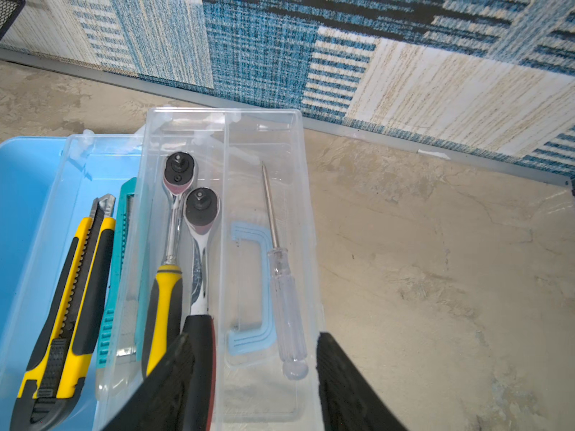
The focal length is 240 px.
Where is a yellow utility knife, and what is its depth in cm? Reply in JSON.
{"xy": [51, 387], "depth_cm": 15.9}
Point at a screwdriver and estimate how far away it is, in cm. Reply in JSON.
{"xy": [284, 292], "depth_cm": 15.9}
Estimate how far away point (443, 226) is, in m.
0.302
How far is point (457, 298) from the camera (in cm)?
27.2
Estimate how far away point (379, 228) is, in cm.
30.0
